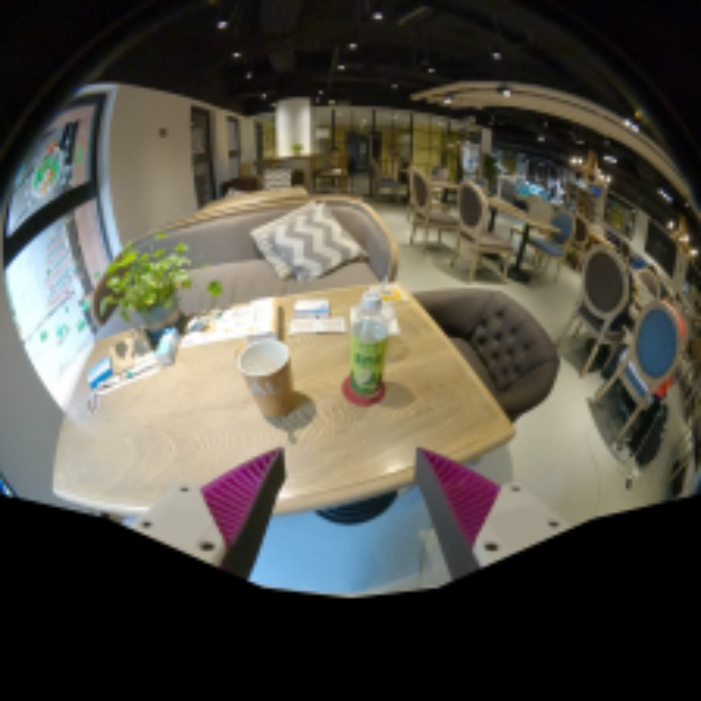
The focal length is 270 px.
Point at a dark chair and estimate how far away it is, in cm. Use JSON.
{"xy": [502, 339], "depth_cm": 93.3}
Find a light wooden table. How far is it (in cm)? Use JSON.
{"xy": [189, 424], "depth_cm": 47.2}
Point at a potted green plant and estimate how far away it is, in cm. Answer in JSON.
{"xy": [145, 289], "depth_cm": 55.1}
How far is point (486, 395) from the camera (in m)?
0.55
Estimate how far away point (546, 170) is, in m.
4.06
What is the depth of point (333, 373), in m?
0.59
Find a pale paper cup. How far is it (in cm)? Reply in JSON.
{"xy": [270, 377], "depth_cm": 41.8}
